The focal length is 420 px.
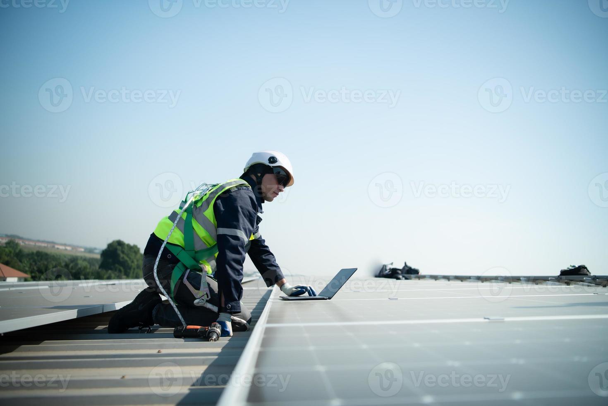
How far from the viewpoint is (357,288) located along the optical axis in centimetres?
840

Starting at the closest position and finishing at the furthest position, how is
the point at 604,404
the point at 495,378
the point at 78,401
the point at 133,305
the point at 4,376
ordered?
the point at 604,404, the point at 495,378, the point at 78,401, the point at 4,376, the point at 133,305

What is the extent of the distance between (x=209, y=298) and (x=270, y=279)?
1.88 m

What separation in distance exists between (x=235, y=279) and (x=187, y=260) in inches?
24.2

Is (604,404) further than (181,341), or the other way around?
(181,341)

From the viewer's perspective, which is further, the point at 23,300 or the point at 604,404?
the point at 23,300

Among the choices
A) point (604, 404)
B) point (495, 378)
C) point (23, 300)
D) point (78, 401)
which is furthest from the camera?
point (23, 300)

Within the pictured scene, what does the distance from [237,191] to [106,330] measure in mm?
1844

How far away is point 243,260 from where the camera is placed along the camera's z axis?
3.60m

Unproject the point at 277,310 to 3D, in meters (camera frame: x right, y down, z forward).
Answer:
(-0.26, 1.05, 4.08)

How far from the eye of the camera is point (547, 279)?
9117mm

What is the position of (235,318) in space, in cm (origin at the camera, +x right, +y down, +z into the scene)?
(-59, 99, 359)

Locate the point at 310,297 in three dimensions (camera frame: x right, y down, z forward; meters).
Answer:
(0.08, 1.20, 5.29)

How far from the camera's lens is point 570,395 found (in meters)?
1.31

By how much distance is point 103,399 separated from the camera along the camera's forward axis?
2.06 metres

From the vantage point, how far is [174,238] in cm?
381

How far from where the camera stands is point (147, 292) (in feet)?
12.4

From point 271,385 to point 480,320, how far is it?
1.91m

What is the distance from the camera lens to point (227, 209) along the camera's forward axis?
3.66 metres

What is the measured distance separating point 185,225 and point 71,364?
148 cm

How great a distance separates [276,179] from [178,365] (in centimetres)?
232

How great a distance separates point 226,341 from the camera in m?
3.13

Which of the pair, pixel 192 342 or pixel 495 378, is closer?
pixel 495 378
